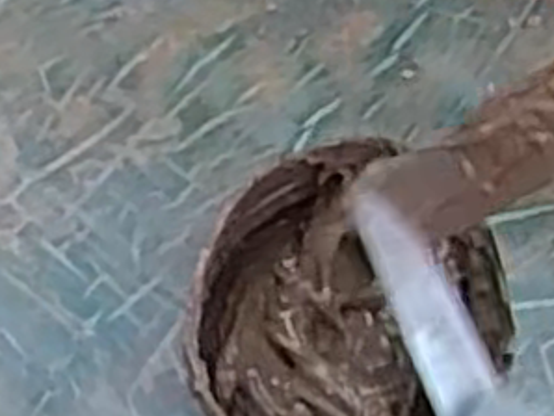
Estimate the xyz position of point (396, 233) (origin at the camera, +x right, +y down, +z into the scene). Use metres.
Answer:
(0.017, 0.003, 0.182)

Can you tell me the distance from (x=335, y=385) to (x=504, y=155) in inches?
2.25

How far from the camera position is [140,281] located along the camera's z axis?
257mm

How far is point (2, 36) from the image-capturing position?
270 mm

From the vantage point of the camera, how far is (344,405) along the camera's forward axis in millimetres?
211

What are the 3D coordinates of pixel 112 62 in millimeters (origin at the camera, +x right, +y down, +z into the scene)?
(-33, -30, 269)

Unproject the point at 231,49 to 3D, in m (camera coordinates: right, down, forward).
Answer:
(-0.009, -0.033, 0.270)

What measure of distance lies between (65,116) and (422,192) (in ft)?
0.356

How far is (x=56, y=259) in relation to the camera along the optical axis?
0.843 ft

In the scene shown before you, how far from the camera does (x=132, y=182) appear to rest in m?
0.263

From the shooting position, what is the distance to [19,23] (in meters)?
0.271

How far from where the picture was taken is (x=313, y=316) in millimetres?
218

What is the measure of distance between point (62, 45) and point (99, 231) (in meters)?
0.040

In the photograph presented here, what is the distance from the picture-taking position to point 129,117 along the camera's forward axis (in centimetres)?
26.6

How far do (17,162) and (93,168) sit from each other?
15 mm

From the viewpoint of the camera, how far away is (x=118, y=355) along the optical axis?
0.251 metres
